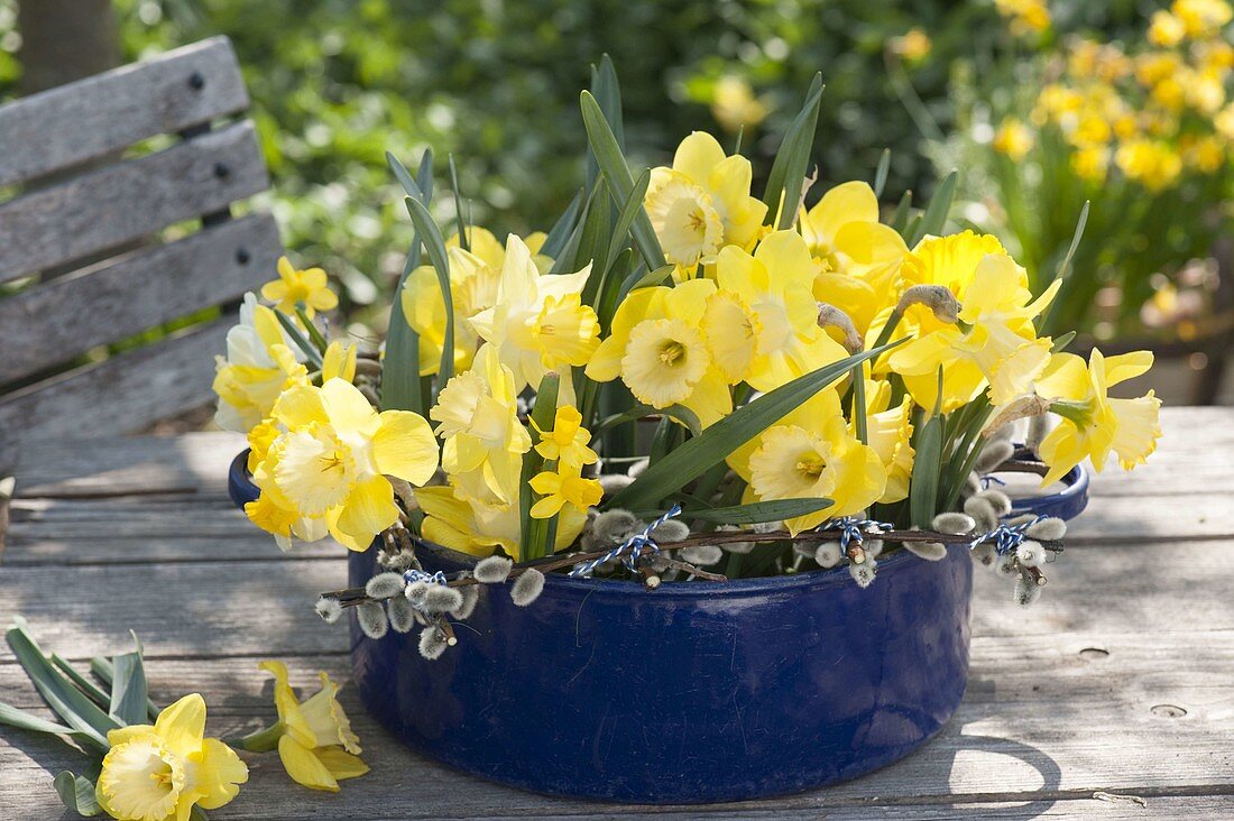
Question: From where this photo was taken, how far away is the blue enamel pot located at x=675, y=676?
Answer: About 94.6 centimetres.

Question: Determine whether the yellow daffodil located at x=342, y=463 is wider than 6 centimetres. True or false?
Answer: True.

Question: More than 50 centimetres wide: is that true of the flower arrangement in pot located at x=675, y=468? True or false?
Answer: False.

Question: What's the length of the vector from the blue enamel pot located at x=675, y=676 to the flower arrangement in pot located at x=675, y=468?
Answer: About 9.8 centimetres.

